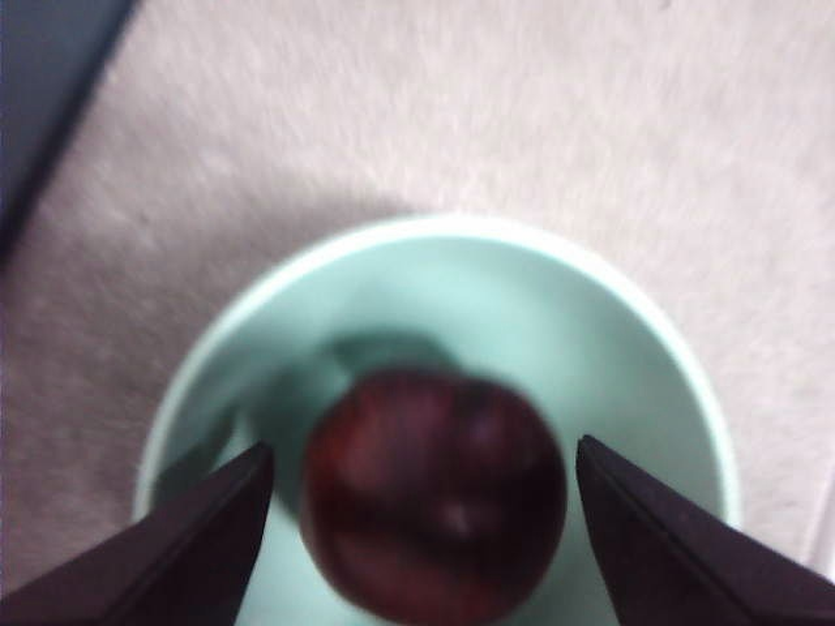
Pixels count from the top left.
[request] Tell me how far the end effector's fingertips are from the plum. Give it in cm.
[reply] 0.8 cm.
